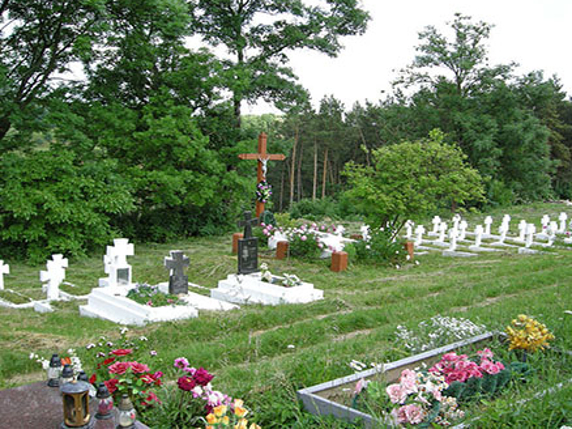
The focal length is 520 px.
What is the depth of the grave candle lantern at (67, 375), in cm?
331.4
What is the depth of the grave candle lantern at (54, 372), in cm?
356.1
